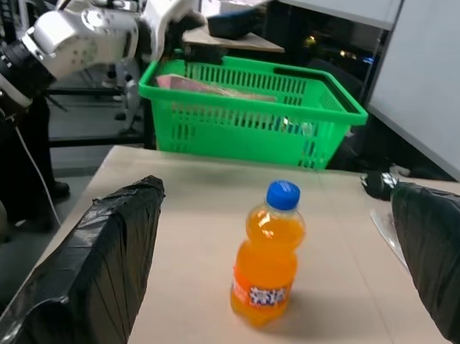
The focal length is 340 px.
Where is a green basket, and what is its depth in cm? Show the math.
Pixel: (298, 129)
Opposite edges: (147, 98), (364, 123)
Size in pixels = √((364 − 147)² + (123 − 98)²) = 218 px
Physical size ≈ 37.0 cm
Depth = focal length × physical size / size in pixels = 340 × 37.0 / 218 = 57.7 cm
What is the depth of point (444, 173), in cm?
84.4
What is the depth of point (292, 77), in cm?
78.1
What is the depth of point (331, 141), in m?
0.61
